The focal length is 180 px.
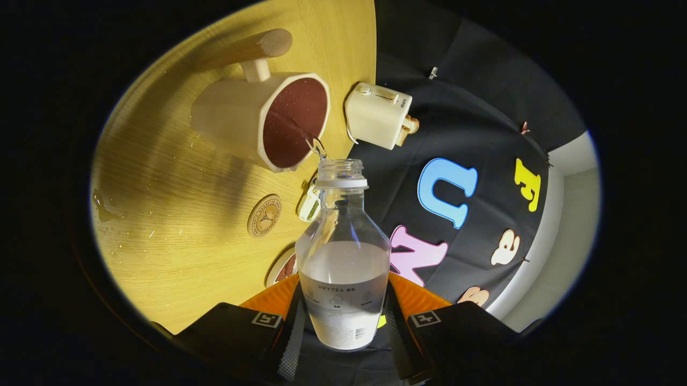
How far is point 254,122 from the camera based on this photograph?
70 mm

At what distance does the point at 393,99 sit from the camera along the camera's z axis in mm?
370

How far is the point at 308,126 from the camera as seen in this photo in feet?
0.446

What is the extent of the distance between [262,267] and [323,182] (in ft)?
1.091

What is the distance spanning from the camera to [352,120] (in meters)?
0.459

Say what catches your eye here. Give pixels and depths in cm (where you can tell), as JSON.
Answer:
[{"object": "cream toaster", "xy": [378, 115], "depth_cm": 39.7}, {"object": "cream cup", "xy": [257, 118], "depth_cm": 6.8}, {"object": "clear bottle", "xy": [343, 257]}, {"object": "round disc", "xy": [283, 267], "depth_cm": 36.8}, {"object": "round wooden coaster", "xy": [264, 215], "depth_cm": 27.3}, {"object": "small puddle", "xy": [102, 208]}]

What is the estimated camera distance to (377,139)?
1.718 ft

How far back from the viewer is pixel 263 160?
0.087m

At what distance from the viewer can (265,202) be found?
267 mm

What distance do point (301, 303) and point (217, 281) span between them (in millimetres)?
203

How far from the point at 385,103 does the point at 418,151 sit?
45.4 centimetres

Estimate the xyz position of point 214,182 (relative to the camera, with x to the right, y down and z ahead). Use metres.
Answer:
(-0.153, -0.024, 0.159)

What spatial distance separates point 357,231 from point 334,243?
0.015m

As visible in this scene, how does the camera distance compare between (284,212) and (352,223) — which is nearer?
(352,223)

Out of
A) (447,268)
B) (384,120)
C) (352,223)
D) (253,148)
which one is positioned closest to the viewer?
(253,148)

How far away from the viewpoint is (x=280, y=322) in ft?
0.204

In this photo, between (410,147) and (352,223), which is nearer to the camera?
(352,223)

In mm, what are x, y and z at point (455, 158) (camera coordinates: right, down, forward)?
(540, -236, 743)
